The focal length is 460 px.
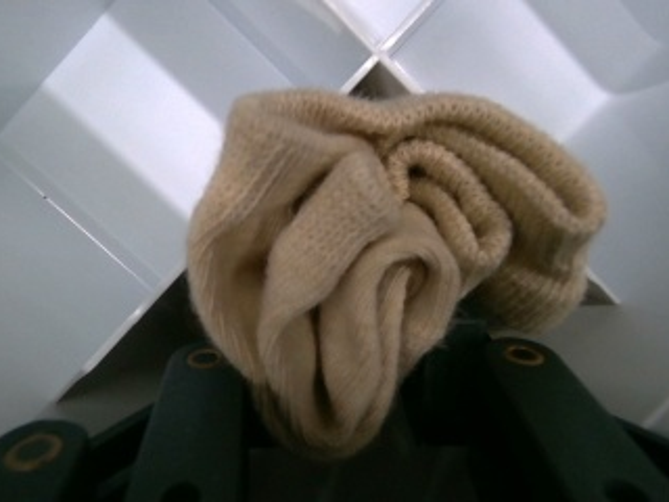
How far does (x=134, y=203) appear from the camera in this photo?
4.73 inches

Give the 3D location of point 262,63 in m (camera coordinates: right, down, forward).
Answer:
(-0.019, -0.050, 0.119)

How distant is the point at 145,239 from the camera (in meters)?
0.122

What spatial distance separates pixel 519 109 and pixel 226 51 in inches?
3.23

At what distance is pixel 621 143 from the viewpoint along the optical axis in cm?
12.7

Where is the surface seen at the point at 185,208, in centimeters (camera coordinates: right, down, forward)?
(-4.1, -1.2, 12.2)

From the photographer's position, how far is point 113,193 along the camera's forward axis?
119 millimetres

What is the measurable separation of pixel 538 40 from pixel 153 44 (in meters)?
0.104

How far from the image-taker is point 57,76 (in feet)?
0.370

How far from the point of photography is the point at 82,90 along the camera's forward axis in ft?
0.375

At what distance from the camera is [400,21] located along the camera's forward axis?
12.2 centimetres

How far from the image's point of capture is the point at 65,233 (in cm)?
12.1

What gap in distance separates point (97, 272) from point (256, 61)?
73 millimetres

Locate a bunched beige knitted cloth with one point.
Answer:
(377, 241)

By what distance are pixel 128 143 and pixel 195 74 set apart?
0.085 feet
